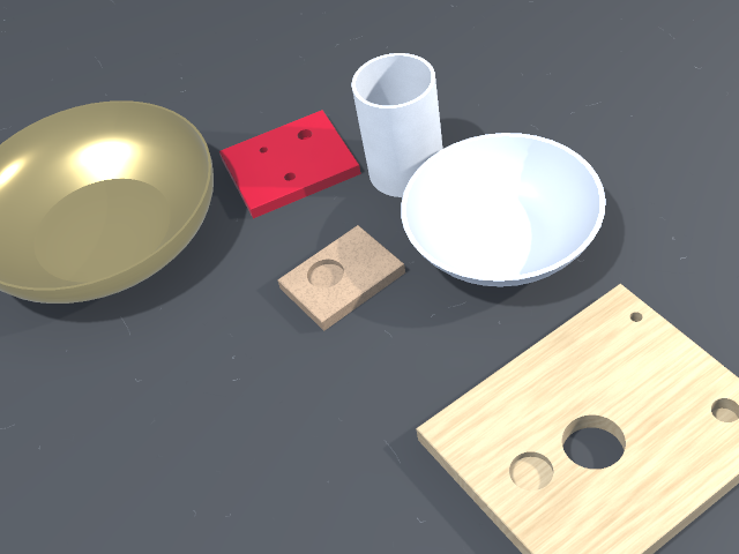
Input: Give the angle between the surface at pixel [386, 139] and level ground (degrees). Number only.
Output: 90
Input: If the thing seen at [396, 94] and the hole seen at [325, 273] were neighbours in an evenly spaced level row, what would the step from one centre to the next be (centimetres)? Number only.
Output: 9.9
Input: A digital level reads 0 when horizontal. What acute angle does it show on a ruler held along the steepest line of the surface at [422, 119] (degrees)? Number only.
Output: 90
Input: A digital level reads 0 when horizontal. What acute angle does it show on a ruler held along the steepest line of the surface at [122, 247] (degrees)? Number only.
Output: 0
